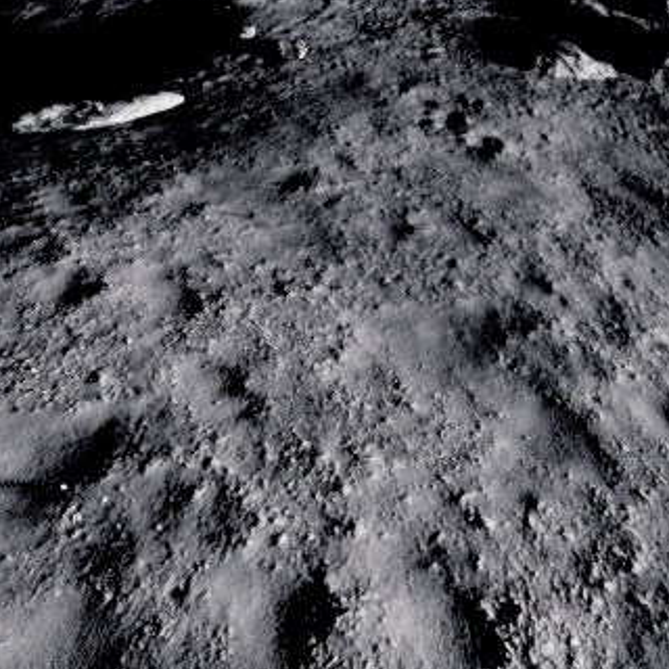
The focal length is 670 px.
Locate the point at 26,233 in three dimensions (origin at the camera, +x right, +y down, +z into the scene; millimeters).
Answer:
(-3420, -1136, 7465)

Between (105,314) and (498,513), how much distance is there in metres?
3.95

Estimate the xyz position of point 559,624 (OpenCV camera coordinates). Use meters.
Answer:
(1.41, 1.81, 4.23)

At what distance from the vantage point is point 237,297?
6.95m

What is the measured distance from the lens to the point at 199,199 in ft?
29.4

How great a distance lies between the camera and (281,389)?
5.77 metres

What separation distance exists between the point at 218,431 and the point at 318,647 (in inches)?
74.5

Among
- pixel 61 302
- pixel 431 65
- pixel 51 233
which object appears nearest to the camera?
pixel 61 302

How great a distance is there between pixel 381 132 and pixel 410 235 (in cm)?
390

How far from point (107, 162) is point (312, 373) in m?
5.60

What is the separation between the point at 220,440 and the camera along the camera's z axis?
5.15 m

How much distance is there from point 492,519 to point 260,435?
1.85m

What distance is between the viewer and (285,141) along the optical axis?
1109 centimetres

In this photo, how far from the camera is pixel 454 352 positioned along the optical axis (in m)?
6.63

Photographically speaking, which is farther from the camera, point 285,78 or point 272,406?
point 285,78

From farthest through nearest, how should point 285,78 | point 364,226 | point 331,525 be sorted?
point 285,78 → point 364,226 → point 331,525

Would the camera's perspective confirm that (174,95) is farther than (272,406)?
Yes

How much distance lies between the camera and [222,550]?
4306 millimetres

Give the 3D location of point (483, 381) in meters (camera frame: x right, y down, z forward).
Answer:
(1.41, 0.43, 6.28)

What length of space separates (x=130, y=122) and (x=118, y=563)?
9.23m

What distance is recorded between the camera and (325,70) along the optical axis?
1466 cm

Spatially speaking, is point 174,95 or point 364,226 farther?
point 174,95

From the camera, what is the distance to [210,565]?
4.20 m
